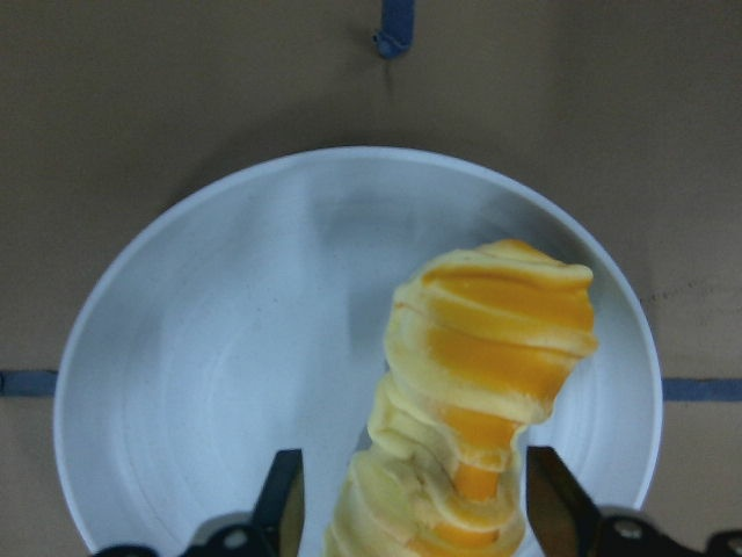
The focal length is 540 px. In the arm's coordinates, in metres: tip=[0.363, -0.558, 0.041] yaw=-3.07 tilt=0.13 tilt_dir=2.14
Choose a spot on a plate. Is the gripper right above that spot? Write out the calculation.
Plate: pixel (223, 348)
Where the gripper would land: (413, 472)
Offset right in the image ≈ -0.062 m
Offset up in the image ≈ 0.027 m
Image right, in the arm's axes = (cos(yaw), sin(yaw)) = (cos(-3.07), sin(-3.07)) = (-0.997, -0.072)
Image up, in the arm's axes = (-sin(yaw), cos(yaw)) = (0.072, -0.997)
Move = offset right × image right + offset up × image up = -0.062 × (-0.997, -0.072) + 0.027 × (0.072, -0.997) = (0.064, -0.022) m
Goal = tip + move = (0.363, -0.558) + (0.064, -0.022) = (0.427, -0.580) m
Distance to move = √(0.064² + (-0.022)²) = 0.068 m
Lined up (within 0.02 m)? 0.068 ≥ 0.02, so no
